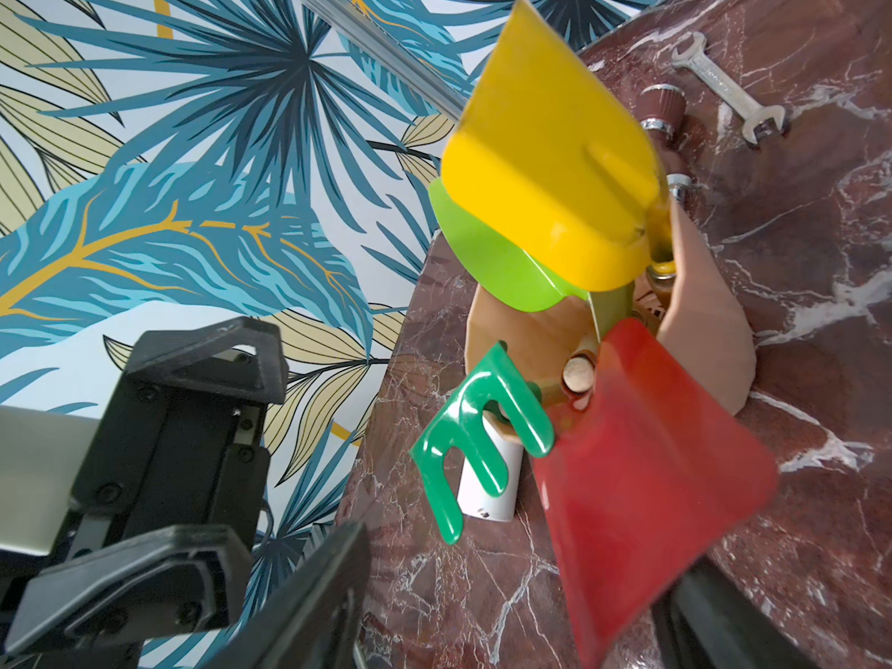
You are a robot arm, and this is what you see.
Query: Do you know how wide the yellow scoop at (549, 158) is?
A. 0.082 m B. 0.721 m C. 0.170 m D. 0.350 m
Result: A.
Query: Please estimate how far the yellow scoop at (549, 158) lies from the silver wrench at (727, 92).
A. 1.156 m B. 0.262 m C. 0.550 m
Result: B.
